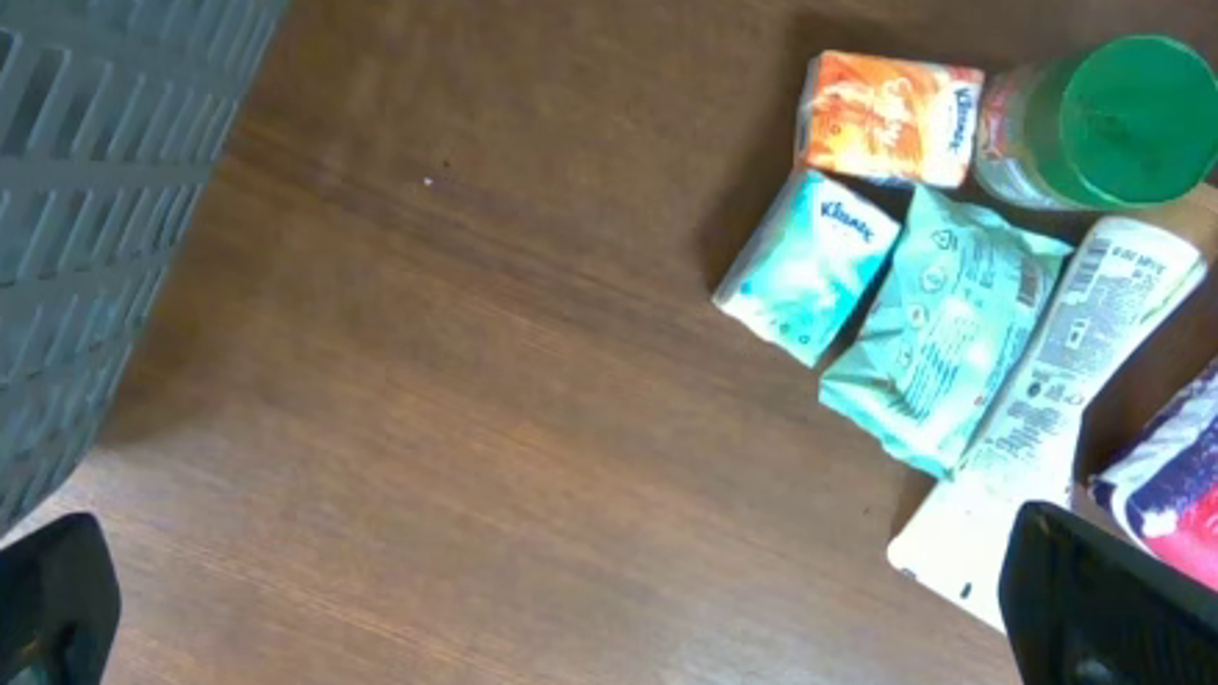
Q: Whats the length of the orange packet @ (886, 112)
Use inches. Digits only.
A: 3.1
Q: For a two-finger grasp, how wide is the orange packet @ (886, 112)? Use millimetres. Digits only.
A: 54
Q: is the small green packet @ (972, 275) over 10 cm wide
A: no
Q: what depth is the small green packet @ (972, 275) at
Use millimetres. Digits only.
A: 384
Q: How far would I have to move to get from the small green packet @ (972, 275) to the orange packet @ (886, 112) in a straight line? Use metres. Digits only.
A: 0.080
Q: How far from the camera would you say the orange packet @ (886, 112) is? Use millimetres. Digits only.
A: 397
